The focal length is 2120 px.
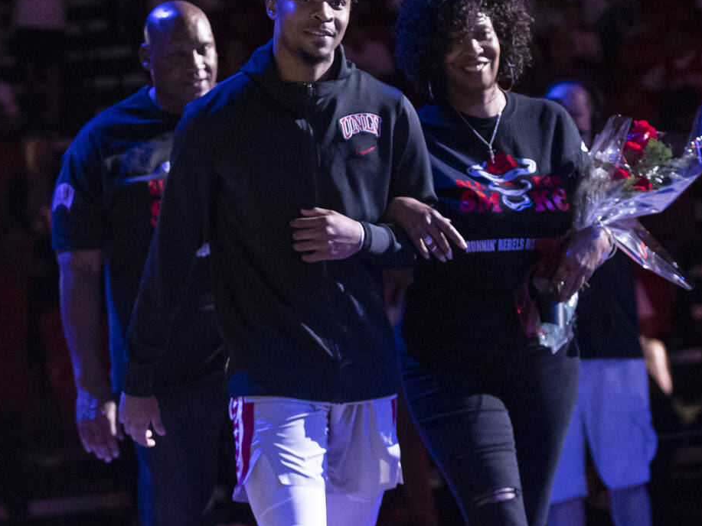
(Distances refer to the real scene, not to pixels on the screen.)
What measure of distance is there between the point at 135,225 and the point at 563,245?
120 centimetres

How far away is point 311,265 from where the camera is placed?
15.5ft

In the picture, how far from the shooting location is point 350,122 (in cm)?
487

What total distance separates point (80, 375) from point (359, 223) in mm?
1633

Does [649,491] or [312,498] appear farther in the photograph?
[649,491]

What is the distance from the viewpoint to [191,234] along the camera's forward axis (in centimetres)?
485

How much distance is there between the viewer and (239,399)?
4.72 metres

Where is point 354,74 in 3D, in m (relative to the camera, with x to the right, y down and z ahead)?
(0.01, -0.45, 5.09)

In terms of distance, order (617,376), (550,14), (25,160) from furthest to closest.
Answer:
(550,14) → (25,160) → (617,376)

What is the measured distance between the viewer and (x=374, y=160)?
4944mm

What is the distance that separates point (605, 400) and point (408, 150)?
289 centimetres

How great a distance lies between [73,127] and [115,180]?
8.32 metres

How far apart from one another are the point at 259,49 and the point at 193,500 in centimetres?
135

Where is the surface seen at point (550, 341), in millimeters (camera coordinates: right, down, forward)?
(513, 202, 5462)

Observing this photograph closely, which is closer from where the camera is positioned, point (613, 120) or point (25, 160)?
point (613, 120)

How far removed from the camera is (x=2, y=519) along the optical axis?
10.9m

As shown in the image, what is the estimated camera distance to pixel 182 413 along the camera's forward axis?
5801 millimetres

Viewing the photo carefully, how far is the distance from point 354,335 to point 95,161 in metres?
1.48

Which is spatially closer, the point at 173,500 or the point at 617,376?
the point at 173,500

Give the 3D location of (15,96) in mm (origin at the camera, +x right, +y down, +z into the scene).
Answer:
(-2269, -1127, 14403)

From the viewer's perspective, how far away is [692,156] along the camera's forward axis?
5.81 m

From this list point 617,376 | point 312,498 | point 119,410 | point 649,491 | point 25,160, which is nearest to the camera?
point 312,498

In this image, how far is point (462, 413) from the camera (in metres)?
5.12
